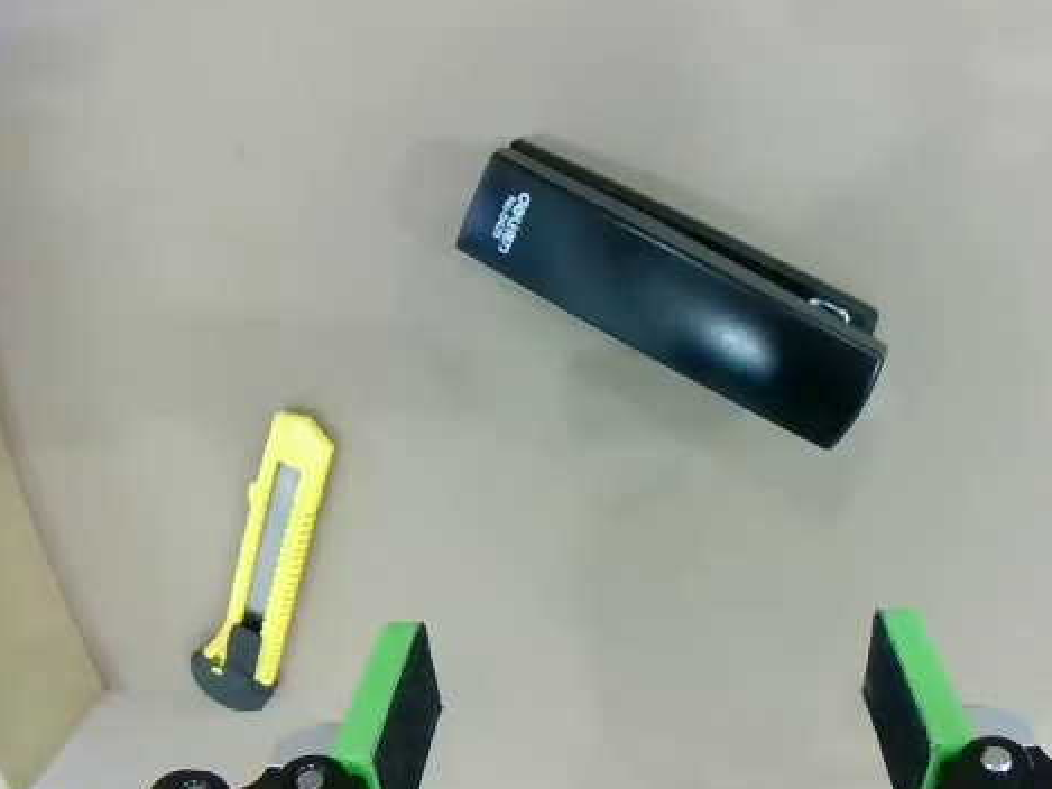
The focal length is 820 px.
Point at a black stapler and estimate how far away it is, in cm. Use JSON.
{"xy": [736, 319], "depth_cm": 18.7}
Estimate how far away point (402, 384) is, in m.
0.26
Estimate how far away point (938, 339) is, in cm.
24.1
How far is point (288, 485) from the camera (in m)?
0.26
